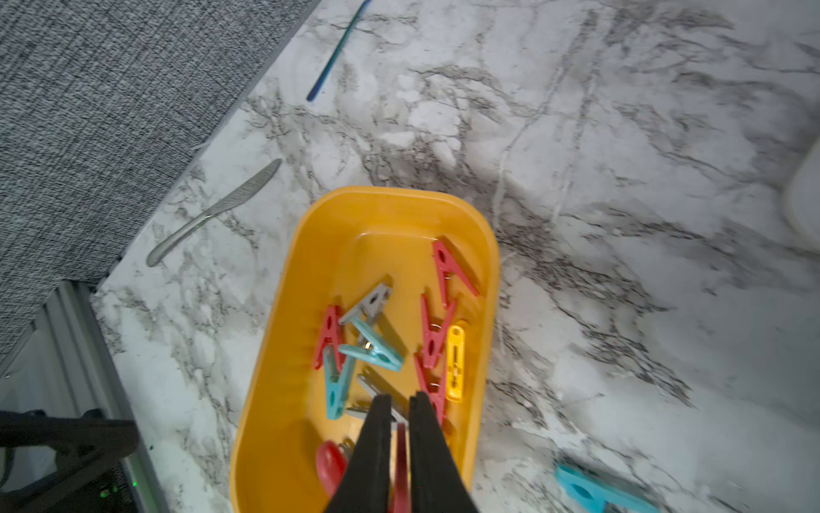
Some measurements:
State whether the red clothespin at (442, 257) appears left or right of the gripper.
right
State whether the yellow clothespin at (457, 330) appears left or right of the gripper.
right
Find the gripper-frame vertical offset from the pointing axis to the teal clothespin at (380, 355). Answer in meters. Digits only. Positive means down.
0.096
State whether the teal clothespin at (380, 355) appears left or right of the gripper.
left
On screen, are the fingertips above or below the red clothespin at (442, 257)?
below
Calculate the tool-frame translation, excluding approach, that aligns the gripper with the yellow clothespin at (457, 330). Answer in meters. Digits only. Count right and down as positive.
0.043, 0.062
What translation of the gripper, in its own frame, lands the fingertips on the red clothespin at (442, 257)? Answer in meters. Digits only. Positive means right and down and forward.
0.036, 0.031, 0.161
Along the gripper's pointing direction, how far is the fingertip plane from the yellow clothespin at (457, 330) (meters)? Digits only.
0.108
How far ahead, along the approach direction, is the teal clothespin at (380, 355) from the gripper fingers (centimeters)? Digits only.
11.8
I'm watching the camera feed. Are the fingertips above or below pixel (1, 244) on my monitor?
below
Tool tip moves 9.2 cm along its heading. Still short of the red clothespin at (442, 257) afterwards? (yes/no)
yes
